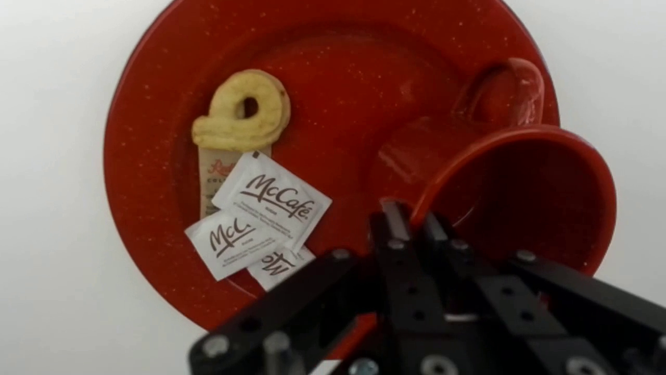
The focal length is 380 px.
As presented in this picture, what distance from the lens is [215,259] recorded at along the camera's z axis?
0.25 m

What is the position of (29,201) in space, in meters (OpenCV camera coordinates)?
(-0.190, 0.008, 0.239)

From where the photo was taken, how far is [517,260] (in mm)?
120

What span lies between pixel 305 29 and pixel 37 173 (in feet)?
0.60

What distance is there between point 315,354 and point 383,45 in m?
0.17

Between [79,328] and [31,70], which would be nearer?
[31,70]

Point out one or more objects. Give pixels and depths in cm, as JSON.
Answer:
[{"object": "red cup", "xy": [520, 193], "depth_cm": 20.8}, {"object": "plate", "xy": [343, 94], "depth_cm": 22.4}]

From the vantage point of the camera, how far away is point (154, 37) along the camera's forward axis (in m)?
0.20

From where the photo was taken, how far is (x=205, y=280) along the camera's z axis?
10.04 inches

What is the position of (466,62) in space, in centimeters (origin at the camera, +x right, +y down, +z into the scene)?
(7.3, -6.9, 21.0)

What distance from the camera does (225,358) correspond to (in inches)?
3.20

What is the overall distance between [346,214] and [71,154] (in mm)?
173

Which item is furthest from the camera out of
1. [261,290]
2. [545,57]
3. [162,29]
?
[261,290]

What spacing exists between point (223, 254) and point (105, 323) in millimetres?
117

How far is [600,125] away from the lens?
24.7cm

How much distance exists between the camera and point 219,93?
208 mm

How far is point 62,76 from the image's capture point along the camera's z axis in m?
0.21

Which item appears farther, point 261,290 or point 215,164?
point 261,290
